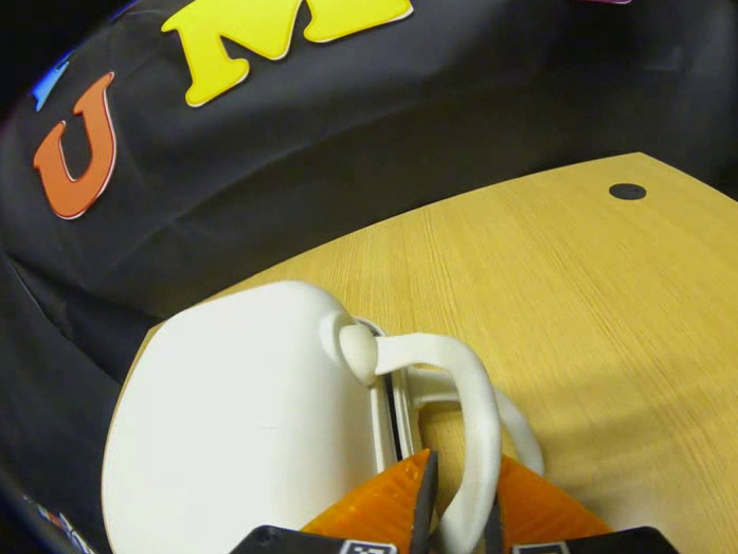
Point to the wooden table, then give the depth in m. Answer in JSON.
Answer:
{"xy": [696, 353], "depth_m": 0.159}

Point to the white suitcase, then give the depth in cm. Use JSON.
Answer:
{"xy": [240, 426], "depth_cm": 12.7}

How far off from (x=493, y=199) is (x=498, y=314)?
0.791ft

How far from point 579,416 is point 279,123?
1.656 ft

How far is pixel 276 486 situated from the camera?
0.104 metres

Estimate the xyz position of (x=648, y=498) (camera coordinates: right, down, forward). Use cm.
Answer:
(16.0, 15.6, 10.8)

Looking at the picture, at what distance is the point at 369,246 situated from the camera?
48.8 cm

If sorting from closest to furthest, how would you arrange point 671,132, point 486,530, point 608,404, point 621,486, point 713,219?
point 486,530 < point 621,486 < point 608,404 < point 713,219 < point 671,132

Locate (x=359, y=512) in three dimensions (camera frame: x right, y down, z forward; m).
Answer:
(-0.010, 0.082, 0.082)

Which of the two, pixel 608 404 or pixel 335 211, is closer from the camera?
pixel 608 404

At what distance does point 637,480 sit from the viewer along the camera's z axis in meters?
0.122

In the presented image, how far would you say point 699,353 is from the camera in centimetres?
15.7

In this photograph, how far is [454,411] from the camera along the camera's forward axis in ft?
0.708

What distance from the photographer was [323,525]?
0.075 m

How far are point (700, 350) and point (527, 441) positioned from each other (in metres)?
0.173

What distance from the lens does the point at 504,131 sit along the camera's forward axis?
41.6 centimetres

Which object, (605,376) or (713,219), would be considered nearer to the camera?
(605,376)

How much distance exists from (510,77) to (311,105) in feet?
0.881

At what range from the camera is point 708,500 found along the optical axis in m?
0.077
